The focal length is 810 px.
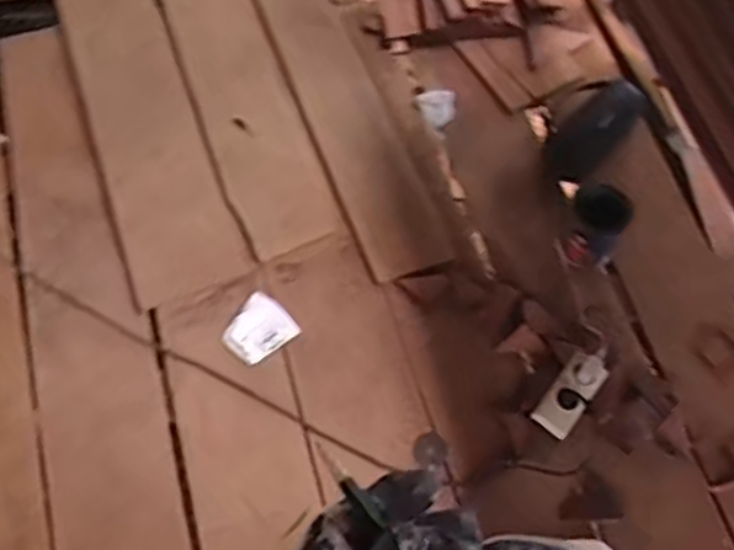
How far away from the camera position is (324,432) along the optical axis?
134.8 cm

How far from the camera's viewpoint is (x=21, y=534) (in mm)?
1271

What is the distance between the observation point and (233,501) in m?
1.30

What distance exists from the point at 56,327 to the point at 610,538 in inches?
37.84

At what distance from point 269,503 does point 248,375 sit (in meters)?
0.21

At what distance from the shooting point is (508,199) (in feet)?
4.88

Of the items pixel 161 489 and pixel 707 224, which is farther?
pixel 707 224

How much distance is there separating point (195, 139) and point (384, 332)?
0.54 metres

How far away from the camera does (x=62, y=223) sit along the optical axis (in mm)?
1470

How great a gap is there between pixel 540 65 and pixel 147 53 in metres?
0.81

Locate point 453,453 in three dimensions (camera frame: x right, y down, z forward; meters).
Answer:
(0.143, 0.288, 1.352)

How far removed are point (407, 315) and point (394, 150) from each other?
340mm

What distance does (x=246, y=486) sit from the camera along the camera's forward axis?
1310 mm

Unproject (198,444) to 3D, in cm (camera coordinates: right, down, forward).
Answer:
(-26.8, 26.8, 133.6)

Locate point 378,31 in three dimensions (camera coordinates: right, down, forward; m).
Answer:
(0.025, -0.534, 1.718)

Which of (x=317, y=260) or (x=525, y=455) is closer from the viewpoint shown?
(x=525, y=455)

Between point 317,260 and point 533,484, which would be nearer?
point 533,484

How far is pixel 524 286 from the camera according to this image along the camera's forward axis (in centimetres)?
146.8

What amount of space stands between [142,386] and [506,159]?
770mm

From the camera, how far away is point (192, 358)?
4.559ft

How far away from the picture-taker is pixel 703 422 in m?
1.35
